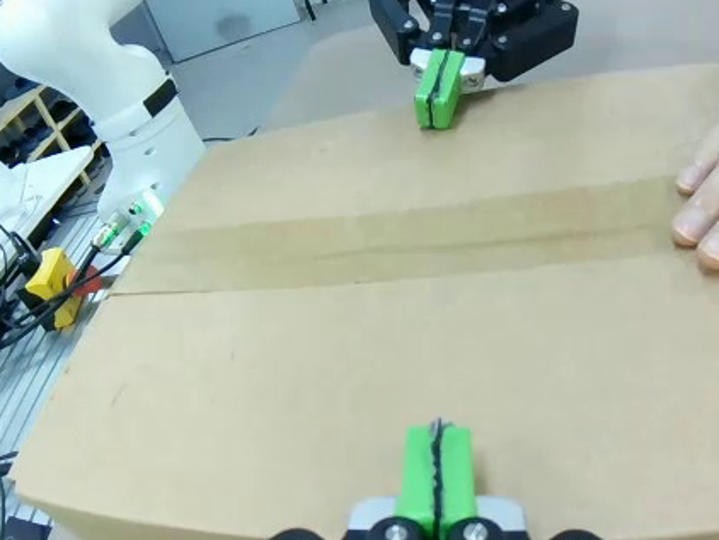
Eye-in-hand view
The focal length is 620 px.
Which one is more in the foreground, point <656, 537> or point <481, 353>?
point <656, 537>
dist point <273, 390> to point <481, 353> in meters? Leave out the unit.
0.065
Who is nearer to the camera, point <285, 31> or point <655, 193>?
point <655, 193>
Can you measure point <655, 193> to point <285, 31> in meters? Leave out the unit.
3.257
For this image, determine the depth of point <273, 390>. Give it in meters. Leave out the unit.
0.188
Which is the more distant of point <554, 353> and point <178, 38>?
point <178, 38>
Can you measure point <178, 38> to point <656, 537> in meters? Leave out the unit.
3.682
